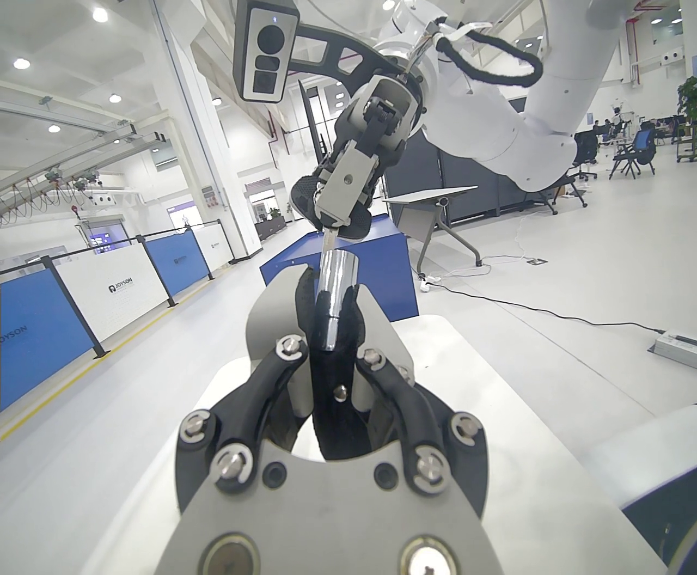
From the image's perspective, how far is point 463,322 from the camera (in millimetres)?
1674

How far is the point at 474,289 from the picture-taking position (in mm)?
2030

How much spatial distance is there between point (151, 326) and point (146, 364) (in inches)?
53.33

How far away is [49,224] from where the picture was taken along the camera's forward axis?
4396 millimetres

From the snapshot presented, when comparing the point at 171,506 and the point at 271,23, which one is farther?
the point at 171,506

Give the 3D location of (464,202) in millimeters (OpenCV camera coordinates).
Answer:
(1994, -1358, 3917)

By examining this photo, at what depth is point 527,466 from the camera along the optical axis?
0.28 metres

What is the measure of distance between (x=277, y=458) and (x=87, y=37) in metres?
6.06

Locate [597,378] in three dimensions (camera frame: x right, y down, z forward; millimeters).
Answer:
(1099, 361, 1009)

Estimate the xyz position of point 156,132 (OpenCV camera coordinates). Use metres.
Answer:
(-3.482, -3.145, 4.902)

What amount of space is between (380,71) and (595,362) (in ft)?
4.97

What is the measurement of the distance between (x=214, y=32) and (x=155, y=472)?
638.2 centimetres

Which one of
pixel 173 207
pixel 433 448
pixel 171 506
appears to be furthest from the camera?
pixel 173 207

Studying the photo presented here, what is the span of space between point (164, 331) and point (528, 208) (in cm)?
543.5

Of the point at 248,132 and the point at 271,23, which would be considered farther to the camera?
the point at 248,132

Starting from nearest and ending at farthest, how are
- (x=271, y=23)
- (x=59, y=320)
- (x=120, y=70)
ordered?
1. (x=271, y=23)
2. (x=59, y=320)
3. (x=120, y=70)

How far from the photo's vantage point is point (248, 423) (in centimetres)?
6.6

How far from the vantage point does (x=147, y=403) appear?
5.573ft

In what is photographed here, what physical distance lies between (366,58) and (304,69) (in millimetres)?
51

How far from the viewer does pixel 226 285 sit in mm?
4579

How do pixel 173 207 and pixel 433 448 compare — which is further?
pixel 173 207

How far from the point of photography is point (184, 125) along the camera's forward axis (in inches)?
179.15

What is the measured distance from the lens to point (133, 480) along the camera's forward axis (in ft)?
3.67
